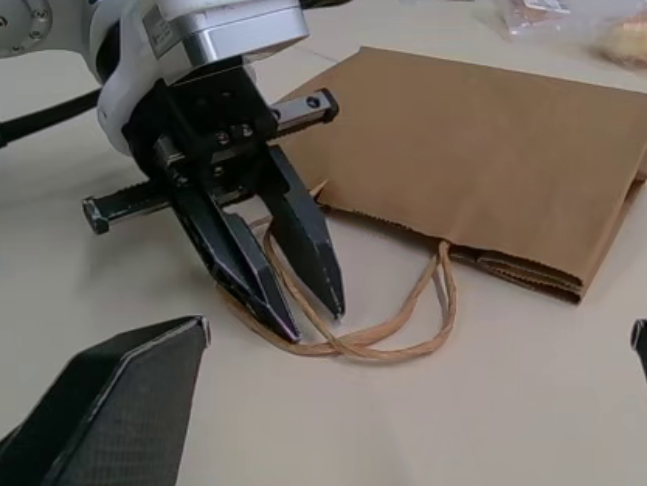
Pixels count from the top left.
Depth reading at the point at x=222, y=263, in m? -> The depth is 0.236 m.
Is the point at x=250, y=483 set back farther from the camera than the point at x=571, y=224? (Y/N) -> N.
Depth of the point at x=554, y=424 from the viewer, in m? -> Close to 0.198 m.
